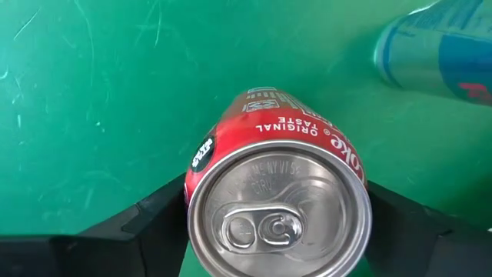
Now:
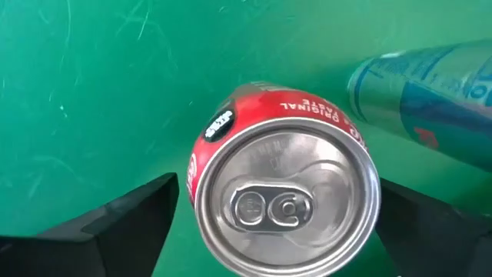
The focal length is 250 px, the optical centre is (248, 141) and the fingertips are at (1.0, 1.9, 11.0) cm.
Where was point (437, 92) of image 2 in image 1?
[484, 39]
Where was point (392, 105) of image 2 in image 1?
[429, 64]
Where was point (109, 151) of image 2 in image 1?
[147, 157]
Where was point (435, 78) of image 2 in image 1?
[479, 23]
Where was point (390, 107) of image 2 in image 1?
[427, 66]
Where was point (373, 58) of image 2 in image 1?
[401, 17]
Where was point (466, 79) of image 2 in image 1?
out of view
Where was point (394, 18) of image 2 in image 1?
out of view
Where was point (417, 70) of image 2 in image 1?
[455, 18]
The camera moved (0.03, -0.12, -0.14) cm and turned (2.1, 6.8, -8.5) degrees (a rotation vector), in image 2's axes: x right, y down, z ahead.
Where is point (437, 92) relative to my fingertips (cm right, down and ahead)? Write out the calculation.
Same point in image 1: (484, 39)
Lens distortion: small
Corrected for the turn = (484, 39) rotated by (-2.1, -6.8, 8.5) degrees = (441, 89)
Shift in x = 441 - 437 = 4 px, too small to triangulate
Estimated depth ≈ 10.3 cm
Right of the camera = (x - centre x) × depth / focal length = (437 - 248) × 10.3 / 250 = 7.8 cm
Down from the camera = (y - centre y) × depth / focal length = (92 - 141) × 10.3 / 250 = -2.0 cm
From the fingertips = (right, down, depth) - fingertips = (7.8, -2.0, 10.3) - (1.0, 1.9, 11.0) = (6.8, -3.9, -0.7) cm
Between the fingers? no
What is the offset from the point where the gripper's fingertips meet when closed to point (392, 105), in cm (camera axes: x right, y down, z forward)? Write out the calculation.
Same point in image 1: (429, 64)
Lens distortion: small
Corrected for the turn = (429, 64) rotated by (-2.1, -6.8, 8.5) degrees = (394, 102)
Shift in y = 102 - 105 = -3 px, too small to triangulate
Estimated depth ≈ 13.2 cm
Right of the camera = (x - centre x) × depth / focal length = (392 - 248) × 13.2 / 250 = 7.6 cm
Down from the camera = (y - centre y) × depth / focal length = (105 - 141) × 13.2 / 250 = -1.9 cm
From the fingertips = (right, down, depth) - fingertips = (7.6, -1.9, 13.2) - (1.0, 1.9, 11.0) = (6.6, -3.8, 2.2) cm
Between the fingers? no
